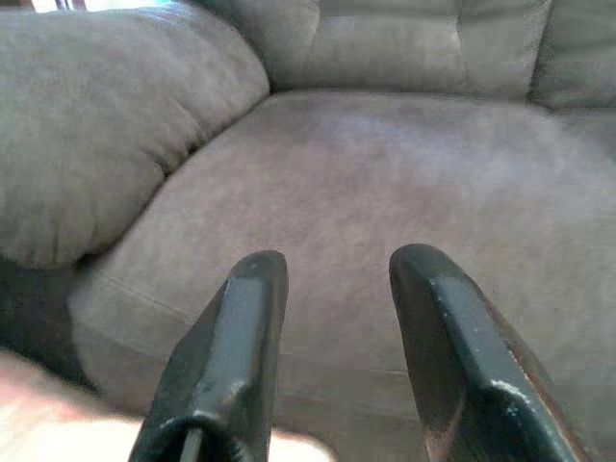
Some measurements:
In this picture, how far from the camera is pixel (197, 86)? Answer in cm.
Roughly 46.2 cm from the viewpoint.

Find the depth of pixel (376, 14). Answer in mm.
615 mm.

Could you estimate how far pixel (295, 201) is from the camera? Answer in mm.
About 337 mm.

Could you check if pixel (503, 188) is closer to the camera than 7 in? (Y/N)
N.

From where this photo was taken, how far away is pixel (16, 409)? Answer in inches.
It's about 13.6 in away.

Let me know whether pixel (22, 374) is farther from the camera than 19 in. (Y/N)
N.

